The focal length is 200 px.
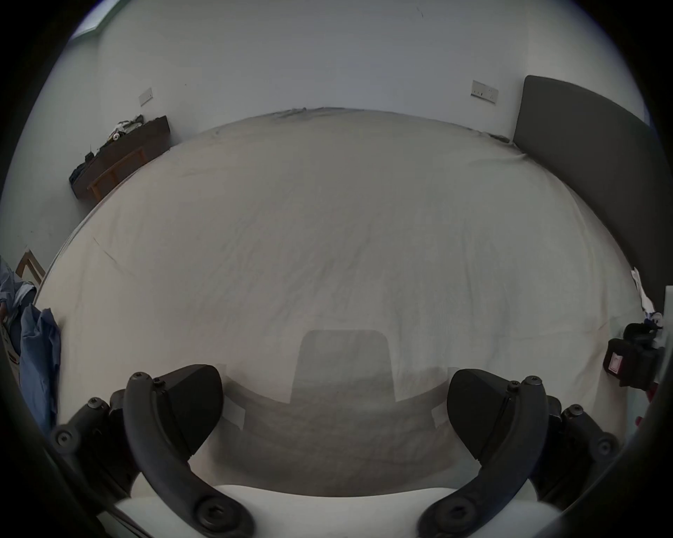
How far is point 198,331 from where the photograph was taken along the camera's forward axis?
0.104m

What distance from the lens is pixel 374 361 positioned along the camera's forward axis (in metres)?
0.098

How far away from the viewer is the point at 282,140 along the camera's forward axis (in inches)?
14.42

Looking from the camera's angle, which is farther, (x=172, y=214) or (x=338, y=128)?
(x=338, y=128)

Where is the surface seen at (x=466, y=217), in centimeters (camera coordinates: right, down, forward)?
(13.4, -5.5, 17.4)

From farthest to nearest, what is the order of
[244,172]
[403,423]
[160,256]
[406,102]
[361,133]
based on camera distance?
[406,102]
[361,133]
[244,172]
[160,256]
[403,423]

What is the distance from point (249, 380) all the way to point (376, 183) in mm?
220

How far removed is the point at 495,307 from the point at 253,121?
1.078 meters

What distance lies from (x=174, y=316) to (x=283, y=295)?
85 millimetres

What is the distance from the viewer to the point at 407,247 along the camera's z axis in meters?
0.146

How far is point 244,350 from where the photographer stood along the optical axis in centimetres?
9.9

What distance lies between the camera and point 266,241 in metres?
0.153

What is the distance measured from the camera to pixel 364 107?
81.3 cm

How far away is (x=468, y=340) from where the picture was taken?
0.322 ft

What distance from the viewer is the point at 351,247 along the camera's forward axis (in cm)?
14.7

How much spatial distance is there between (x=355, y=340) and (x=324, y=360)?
0.81 inches

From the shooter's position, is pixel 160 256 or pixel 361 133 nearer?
pixel 160 256

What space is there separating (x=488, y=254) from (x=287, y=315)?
0.167m

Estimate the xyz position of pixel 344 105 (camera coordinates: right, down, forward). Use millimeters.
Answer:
(38, -869, 816)

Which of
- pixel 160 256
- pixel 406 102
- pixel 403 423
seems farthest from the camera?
pixel 406 102

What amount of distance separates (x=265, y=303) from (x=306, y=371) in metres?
0.049

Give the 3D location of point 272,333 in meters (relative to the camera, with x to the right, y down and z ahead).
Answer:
(-0.036, 0.036, 0.106)

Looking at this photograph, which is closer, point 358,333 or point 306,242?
point 358,333
